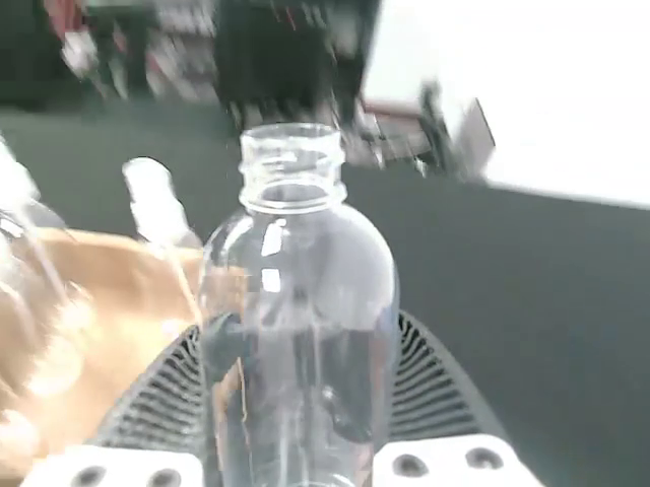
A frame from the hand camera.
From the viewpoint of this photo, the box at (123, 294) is 33.7 cm away.
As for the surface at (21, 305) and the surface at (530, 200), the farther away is the surface at (530, 200).
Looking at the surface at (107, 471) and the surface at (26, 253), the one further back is the surface at (26, 253).
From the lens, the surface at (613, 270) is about 41.1 cm away.
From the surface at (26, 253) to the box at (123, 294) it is 6.7 cm.
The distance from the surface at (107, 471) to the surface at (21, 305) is 27.2 cm.
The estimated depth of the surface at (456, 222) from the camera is 42.3 cm.
